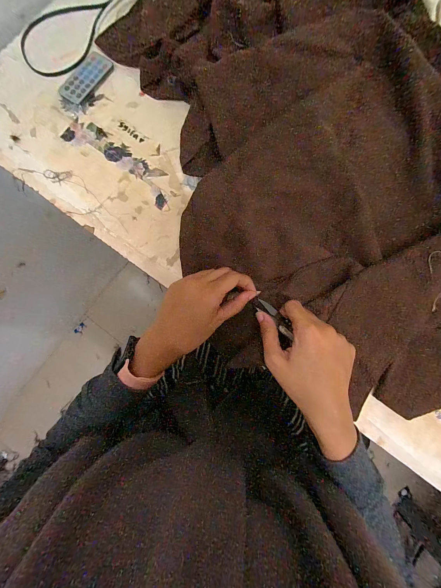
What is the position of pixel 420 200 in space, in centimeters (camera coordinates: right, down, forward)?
(24.7, -11.6, 30.3)

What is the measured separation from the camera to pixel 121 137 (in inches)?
13.85

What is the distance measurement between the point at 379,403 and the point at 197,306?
9.95 inches

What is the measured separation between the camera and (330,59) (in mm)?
300

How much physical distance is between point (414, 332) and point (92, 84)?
546 mm

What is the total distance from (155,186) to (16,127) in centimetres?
21.9

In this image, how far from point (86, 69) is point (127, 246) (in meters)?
0.271

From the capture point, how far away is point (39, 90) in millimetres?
355

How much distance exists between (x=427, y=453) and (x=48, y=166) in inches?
24.29

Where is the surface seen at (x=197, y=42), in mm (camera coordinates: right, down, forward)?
(-29, -306, 299)

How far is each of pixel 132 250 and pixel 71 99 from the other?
0.241 m

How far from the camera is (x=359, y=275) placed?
305 millimetres

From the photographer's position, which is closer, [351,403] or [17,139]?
[351,403]

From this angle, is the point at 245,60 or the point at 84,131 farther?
the point at 84,131

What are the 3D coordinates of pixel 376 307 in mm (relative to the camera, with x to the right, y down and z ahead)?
(191, 17, 300)

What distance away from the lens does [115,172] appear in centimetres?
34.5

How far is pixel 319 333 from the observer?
25.3 centimetres

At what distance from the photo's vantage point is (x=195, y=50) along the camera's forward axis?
11.86 inches

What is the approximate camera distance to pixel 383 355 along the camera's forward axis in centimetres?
29.9

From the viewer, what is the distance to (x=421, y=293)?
0.926 ft
